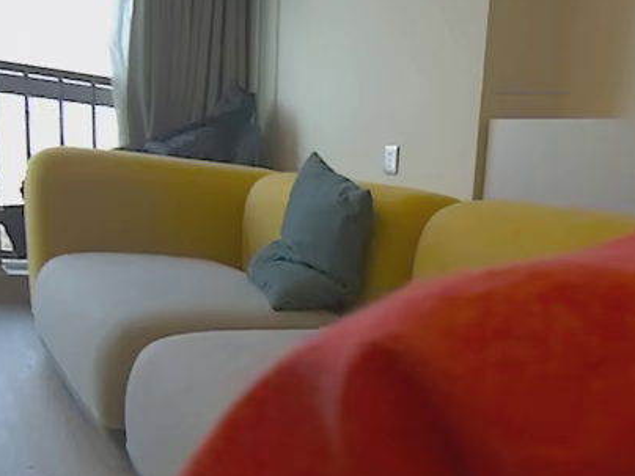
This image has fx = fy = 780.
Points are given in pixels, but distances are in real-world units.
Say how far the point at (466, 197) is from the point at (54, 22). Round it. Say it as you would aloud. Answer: Two hundred four centimetres.
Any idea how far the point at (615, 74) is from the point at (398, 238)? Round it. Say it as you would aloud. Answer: Sixty-seven centimetres.
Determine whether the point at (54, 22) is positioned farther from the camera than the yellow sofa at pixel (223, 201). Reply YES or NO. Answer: YES.
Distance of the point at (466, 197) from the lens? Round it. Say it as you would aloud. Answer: Two hundred centimetres.
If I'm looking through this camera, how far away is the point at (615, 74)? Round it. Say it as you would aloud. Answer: One hundred eighty-three centimetres.
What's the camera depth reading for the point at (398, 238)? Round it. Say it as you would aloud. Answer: One hundred seventy-four centimetres.
